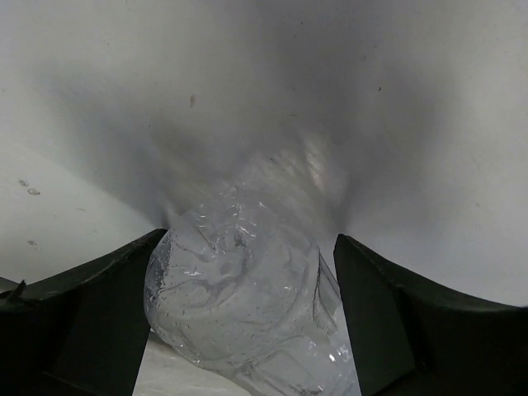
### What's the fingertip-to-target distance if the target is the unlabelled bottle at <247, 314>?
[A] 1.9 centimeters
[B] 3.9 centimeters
[B]

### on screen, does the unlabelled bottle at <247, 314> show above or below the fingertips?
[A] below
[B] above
[A]

